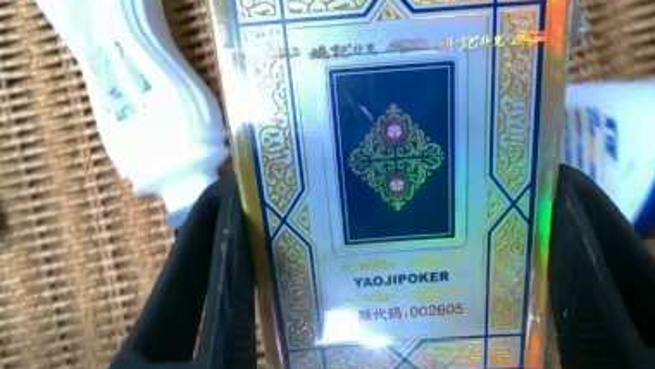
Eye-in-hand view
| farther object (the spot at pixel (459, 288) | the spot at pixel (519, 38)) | the spot at pixel (459, 288) |
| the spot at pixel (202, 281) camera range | 10 cm |
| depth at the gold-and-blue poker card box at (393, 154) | 10 cm |
